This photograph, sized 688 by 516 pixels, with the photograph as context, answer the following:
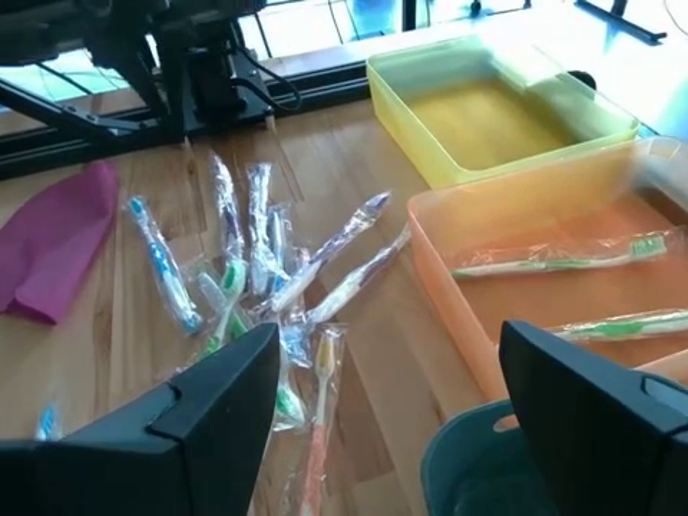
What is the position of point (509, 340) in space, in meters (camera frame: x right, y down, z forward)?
(0.036, 0.018, 0.101)

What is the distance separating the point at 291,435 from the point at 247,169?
0.311m

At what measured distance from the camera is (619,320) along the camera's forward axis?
1.082 ft

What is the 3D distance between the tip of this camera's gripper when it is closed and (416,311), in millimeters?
262

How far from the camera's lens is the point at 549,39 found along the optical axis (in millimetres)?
2655

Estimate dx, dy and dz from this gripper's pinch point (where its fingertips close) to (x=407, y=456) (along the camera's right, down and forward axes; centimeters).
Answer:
(2.7, 10.6, 18.1)

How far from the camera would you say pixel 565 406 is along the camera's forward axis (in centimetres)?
7.8

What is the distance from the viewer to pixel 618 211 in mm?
422

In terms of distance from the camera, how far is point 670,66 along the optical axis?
2334 mm

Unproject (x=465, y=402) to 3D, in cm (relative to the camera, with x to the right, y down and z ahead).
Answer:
(8.2, 9.7, 31.2)

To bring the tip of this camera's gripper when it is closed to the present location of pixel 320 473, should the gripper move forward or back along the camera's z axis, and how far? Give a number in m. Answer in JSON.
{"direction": "forward", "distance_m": 0.174}

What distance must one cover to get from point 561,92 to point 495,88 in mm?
110

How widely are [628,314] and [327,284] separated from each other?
23.3cm

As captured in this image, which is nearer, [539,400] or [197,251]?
[539,400]

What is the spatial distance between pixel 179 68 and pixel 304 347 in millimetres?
370

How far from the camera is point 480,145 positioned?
0.514 metres

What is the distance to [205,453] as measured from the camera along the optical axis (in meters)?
0.065

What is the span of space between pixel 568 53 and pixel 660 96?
1.907 feet

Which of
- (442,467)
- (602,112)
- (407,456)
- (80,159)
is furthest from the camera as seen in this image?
(80,159)

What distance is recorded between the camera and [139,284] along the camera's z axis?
0.408m

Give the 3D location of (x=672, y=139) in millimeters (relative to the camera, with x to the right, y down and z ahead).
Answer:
(286, -103, 393)

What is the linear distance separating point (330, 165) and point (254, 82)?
0.536ft

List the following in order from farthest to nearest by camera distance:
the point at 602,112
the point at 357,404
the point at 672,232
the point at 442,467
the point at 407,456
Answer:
1. the point at 602,112
2. the point at 672,232
3. the point at 357,404
4. the point at 407,456
5. the point at 442,467

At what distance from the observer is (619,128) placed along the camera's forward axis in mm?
430

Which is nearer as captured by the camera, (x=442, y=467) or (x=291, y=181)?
(x=442, y=467)

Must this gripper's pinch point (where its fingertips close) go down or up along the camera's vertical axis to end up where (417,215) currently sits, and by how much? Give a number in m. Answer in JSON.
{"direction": "up", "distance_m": 0.051}

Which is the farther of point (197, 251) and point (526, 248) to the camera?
point (197, 251)
